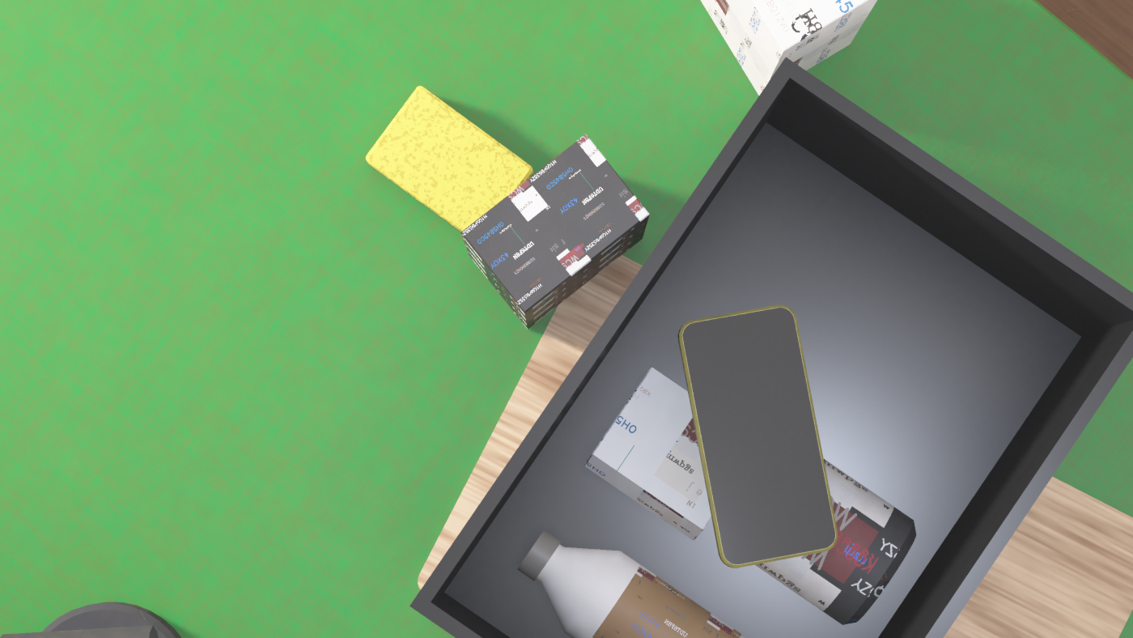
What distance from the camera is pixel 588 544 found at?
2.076 m

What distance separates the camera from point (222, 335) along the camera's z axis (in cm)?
208.6

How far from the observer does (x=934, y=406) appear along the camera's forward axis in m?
2.081

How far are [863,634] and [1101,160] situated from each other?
1.111 ft

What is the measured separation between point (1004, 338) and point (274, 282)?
1.530 ft

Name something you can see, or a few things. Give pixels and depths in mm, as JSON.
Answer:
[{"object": "phone", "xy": [757, 435], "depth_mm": 1991}, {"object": "box", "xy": [556, 231], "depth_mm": 1914}]

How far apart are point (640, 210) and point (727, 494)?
0.629 ft

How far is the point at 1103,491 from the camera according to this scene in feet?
6.829

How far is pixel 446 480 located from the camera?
6.828ft

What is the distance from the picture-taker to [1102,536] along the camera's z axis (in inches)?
81.78

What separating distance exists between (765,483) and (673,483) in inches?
2.82

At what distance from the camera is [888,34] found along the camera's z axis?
2.098 metres

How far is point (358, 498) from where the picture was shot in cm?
208.1

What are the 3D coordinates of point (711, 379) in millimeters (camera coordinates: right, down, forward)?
(88, 37, 1991)

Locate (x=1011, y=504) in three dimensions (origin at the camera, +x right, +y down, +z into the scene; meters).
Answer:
(0.255, 0.106, 1.877)
